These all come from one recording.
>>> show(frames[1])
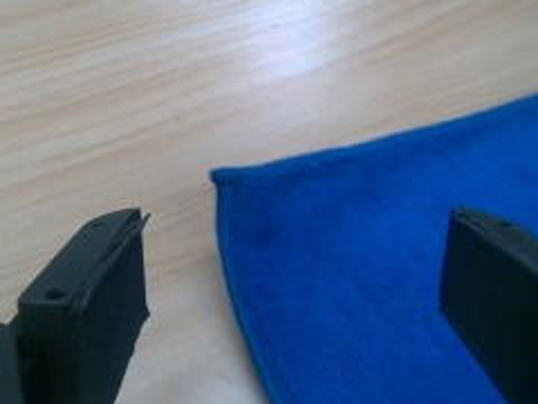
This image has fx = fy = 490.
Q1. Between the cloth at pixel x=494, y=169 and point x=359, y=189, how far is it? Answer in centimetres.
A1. 6.1

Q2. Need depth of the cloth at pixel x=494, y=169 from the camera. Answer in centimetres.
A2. 21.0

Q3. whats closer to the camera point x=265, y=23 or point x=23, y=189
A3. point x=23, y=189

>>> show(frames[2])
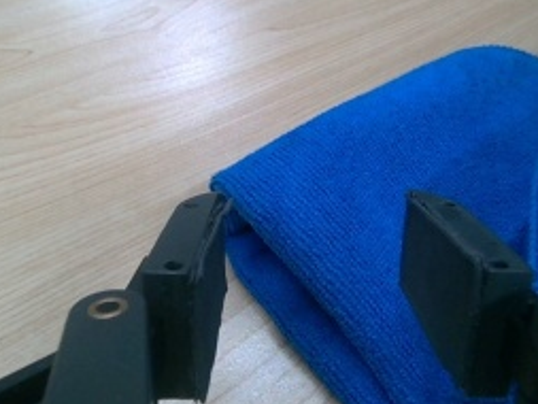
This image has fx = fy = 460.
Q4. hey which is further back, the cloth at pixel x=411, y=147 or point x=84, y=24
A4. point x=84, y=24

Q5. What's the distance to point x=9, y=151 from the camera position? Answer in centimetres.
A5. 18.9

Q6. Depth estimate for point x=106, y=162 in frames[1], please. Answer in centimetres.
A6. 19.6

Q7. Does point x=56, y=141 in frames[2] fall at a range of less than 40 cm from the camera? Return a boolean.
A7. True

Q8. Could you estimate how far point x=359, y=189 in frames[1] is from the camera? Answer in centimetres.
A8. 19.5

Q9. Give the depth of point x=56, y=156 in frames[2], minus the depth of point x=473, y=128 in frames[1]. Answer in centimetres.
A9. -3.4

